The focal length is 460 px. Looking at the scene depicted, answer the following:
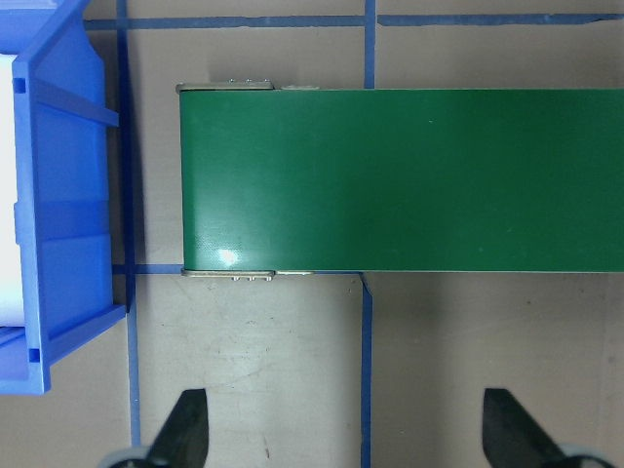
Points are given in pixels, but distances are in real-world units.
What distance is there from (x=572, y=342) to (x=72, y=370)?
0.525 metres

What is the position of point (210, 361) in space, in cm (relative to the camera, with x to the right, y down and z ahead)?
(-11.5, 13.4, 47.7)

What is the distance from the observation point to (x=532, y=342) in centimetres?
46.8

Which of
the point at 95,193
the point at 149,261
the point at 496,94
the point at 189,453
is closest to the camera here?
the point at 189,453

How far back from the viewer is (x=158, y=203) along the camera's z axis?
462mm

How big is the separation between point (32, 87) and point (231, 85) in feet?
0.477

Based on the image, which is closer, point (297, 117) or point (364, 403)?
point (297, 117)

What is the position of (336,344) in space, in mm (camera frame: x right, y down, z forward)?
(18, 115, 472)

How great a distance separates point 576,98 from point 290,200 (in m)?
0.255

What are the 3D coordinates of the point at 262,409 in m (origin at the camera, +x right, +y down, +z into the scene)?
(-0.060, 0.185, 0.481)

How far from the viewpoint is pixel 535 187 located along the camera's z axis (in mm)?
388

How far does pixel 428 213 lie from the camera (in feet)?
1.285

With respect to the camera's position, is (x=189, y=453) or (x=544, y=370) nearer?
(x=189, y=453)

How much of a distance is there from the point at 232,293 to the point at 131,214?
13.1cm

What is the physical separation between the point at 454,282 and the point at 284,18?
31.2 centimetres

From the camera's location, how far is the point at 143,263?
46.9 centimetres

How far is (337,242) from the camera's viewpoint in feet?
1.296

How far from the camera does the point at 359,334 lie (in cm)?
47.1

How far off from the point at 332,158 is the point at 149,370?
29.7cm

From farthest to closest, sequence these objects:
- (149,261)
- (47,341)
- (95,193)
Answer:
(149,261) > (95,193) > (47,341)

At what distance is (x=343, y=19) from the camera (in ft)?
1.445

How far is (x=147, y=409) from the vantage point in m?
0.484

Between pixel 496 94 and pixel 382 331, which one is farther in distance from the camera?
pixel 382 331
